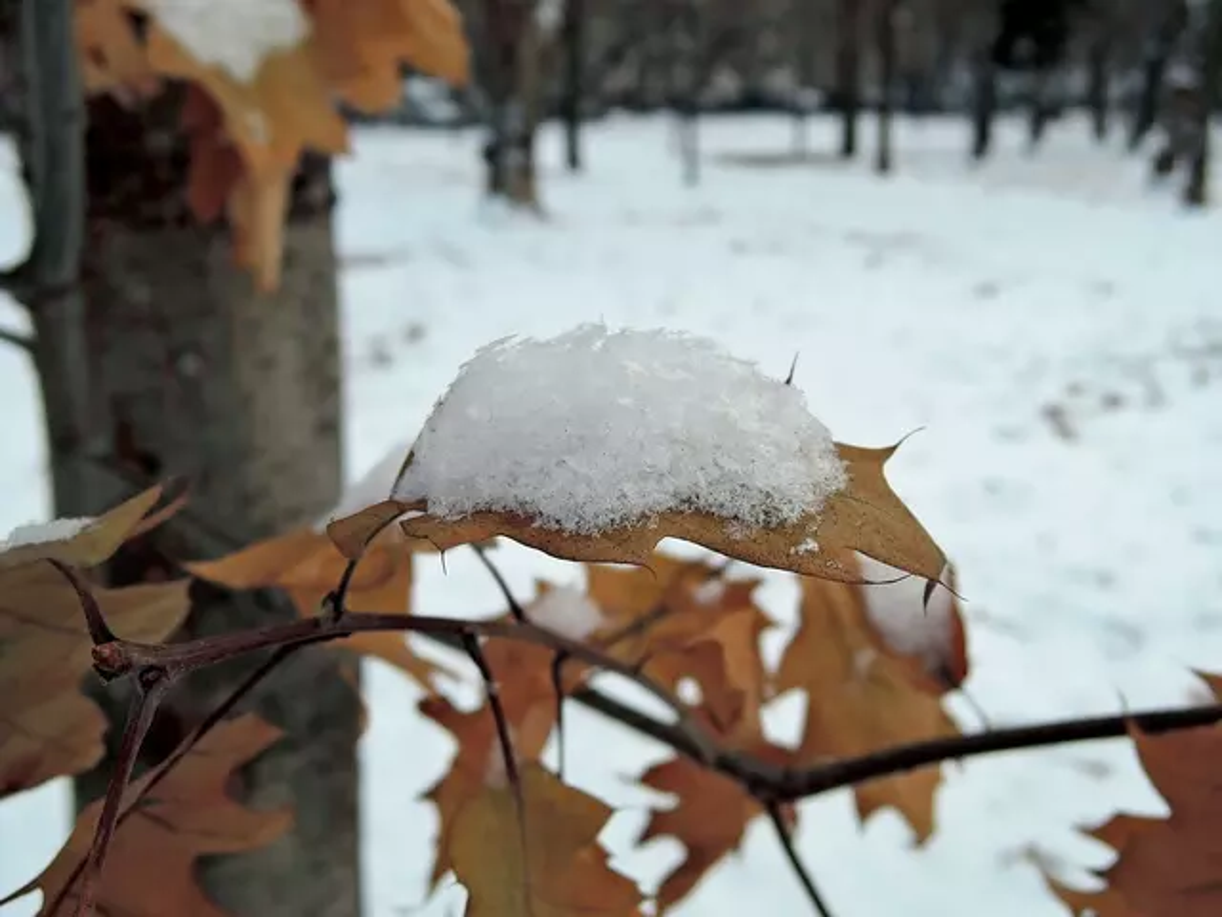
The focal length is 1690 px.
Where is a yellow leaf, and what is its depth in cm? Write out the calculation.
Pixel: (764, 549)
Endpoints: (329, 532), (925, 532)
Apparent size = 925 - 329 = 596 px
Physical size ≈ 9.3 cm
Depth = focal length · physical size / apparent size = 1690 · 9.3 / 596 = 26.4 cm
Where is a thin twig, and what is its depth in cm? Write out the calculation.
Pixel: (560, 711)
Endpoints: (558, 654), (562, 780)
Apparent size = √((562 - 558)² + (780 - 654)²) = 126 px
Physical size ≈ 2.8 cm
Depth = focal length · physical size / apparent size = 1690 · 2.8 / 126 = 37.6 cm
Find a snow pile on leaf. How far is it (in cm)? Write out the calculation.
Pixel: (621, 436)
Endpoints: (422, 432), (831, 440)
Apparent size = √((831 - 422)² + (440 - 432)²) = 409 px
Physical size ≈ 6.8 cm
Depth = focal length · physical size / apparent size = 1690 · 6.8 / 409 = 28.1 cm
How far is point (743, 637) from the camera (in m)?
0.48
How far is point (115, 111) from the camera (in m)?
0.52
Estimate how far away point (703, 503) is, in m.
0.27
